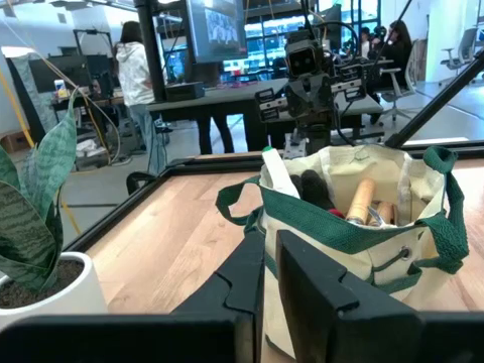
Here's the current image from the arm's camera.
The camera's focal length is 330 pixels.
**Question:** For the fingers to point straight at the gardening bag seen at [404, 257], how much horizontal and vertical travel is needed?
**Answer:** Right 0.098 metres, down 0.060 metres.

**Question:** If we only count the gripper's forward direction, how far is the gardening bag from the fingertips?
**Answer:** 0.084 metres.

